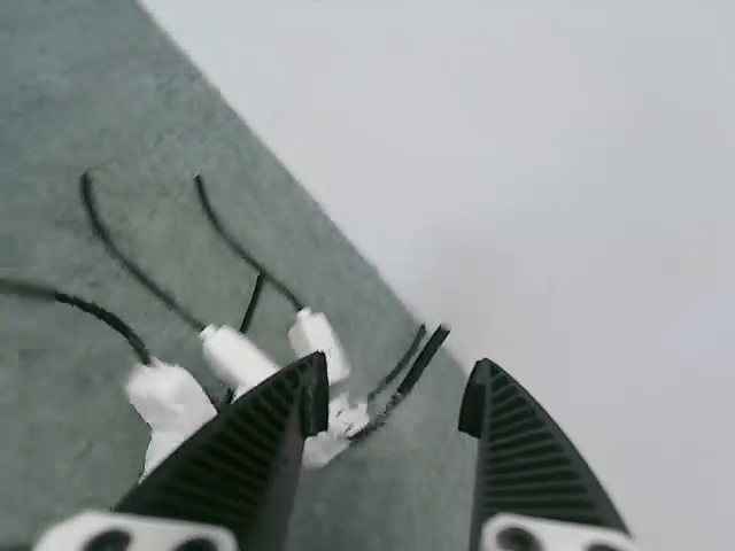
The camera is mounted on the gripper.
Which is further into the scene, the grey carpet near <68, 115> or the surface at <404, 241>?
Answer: That would be the surface at <404, 241>.
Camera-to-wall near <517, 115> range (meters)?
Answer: Roughly 0.333 m.
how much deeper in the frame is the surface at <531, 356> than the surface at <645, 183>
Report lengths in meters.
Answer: The gap is 0.098 m.
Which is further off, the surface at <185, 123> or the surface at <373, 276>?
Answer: The surface at <373, 276> is deeper.
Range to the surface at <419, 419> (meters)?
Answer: Roughly 0.405 m.
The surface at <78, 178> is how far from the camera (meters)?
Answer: Estimated at 0.311 m.
